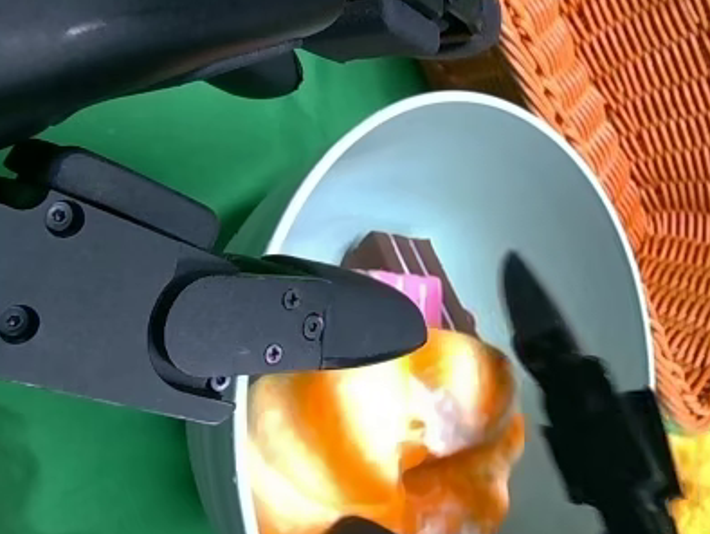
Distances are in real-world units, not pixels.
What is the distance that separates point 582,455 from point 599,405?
1.7 cm

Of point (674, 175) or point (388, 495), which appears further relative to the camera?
point (674, 175)

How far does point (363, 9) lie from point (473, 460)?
6.81 inches

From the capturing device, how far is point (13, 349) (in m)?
0.104

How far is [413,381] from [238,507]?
0.080 meters

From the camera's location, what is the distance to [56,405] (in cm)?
24.4

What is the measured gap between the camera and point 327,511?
0.221 m

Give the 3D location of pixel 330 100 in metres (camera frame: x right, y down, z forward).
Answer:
(-0.011, -0.078, 0.329)

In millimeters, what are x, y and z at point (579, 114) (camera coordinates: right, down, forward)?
(135, -92, 419)

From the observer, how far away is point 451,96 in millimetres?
239

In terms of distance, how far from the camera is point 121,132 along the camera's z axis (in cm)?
26.6

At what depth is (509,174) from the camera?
293mm

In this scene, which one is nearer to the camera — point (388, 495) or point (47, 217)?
point (47, 217)

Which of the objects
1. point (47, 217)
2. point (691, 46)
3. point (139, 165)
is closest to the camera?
point (47, 217)

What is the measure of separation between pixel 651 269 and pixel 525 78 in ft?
0.692

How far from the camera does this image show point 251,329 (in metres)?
0.130

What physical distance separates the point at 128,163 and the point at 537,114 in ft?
0.532

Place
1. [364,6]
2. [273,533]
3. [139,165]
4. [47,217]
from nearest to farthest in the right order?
[47,217], [364,6], [273,533], [139,165]

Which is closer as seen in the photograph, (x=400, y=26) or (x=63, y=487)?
(x=400, y=26)

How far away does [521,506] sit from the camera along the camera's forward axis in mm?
306

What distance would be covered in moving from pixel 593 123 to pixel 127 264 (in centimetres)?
37.5

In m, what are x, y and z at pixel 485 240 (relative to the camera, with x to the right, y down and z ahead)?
(0.060, -0.012, 0.324)

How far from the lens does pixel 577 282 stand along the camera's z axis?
32.0cm
